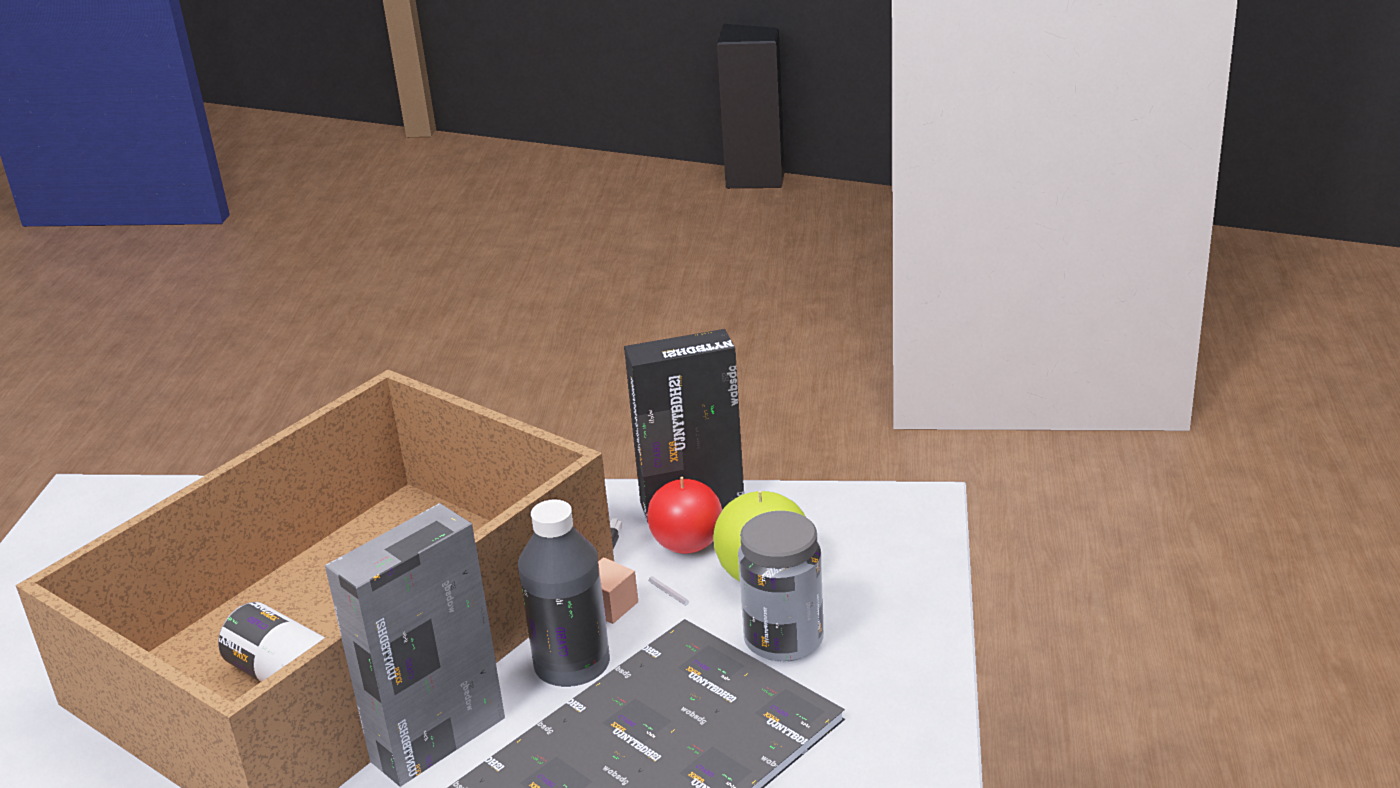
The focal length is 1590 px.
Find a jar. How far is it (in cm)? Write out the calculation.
Position in the image: (781, 586)
Endpoints: (776, 511), (786, 660)
Apparent size = √((786 − 776)² + (660 − 511)²) = 149 px
True size ≈ 11.7 cm
Depth = focal length × true size ÷ apparent size = 1590 × 11.7 ÷ 149 = 124.9 cm
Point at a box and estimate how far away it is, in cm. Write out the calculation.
Position in the image: (686, 414)
Endpoints: (633, 431), (739, 420)
Apparent size = √((739 − 633)² + (431 − 420)²) = 107 px
True size ≈ 9.3 cm
Depth = focal length × true size ÷ apparent size = 1590 × 9.3 ÷ 107 = 138.2 cm
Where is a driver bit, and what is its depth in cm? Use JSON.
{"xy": [668, 591], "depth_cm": 133.2}
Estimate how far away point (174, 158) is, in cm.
390.6
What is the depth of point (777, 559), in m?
1.198
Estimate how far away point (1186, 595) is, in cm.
250.5
